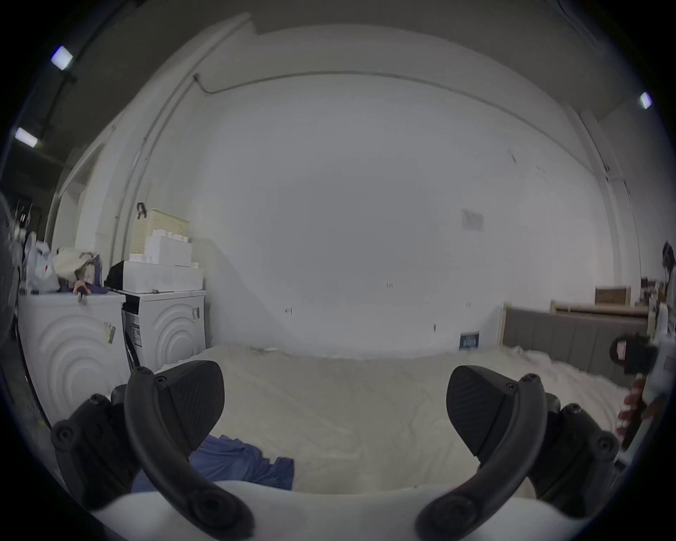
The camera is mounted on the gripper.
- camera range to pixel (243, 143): 1.36 m.
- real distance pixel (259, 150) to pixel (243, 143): 0.21 m.
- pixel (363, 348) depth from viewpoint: 1.22 m.
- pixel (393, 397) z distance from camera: 0.66 m.
